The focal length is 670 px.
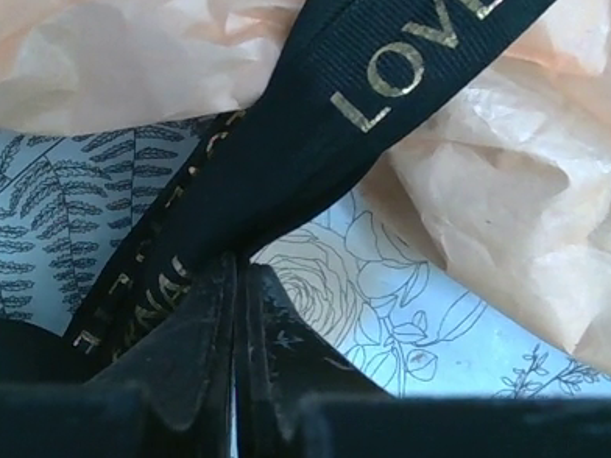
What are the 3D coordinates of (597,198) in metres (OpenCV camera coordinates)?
(0.054, -0.006, 0.127)

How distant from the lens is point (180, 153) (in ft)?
0.598

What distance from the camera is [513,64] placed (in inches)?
5.16

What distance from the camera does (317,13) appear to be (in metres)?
0.119

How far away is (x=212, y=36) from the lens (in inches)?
4.84

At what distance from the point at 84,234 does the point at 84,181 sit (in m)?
0.015

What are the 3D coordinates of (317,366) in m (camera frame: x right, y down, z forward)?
(0.001, 0.017, 0.086)

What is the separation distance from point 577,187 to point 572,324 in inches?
1.15

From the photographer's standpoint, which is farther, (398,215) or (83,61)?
(398,215)

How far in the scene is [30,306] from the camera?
181 mm

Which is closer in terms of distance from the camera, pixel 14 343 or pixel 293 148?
pixel 293 148

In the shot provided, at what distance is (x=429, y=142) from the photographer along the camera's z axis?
0.130m

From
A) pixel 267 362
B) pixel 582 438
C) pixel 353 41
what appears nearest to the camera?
pixel 582 438

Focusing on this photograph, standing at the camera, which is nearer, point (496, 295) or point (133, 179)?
point (496, 295)

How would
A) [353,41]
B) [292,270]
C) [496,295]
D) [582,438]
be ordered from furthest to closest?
[292,270], [496,295], [353,41], [582,438]

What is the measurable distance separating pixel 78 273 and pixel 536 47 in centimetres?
12.8

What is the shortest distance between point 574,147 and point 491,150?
0.047ft

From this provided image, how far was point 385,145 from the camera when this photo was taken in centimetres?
12.3

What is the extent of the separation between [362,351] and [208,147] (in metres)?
0.078

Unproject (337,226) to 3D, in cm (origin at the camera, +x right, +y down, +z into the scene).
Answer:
(0.8, -0.1, 18.8)

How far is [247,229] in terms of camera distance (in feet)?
0.440

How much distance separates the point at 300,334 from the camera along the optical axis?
9.8 cm

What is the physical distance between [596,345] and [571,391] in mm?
65
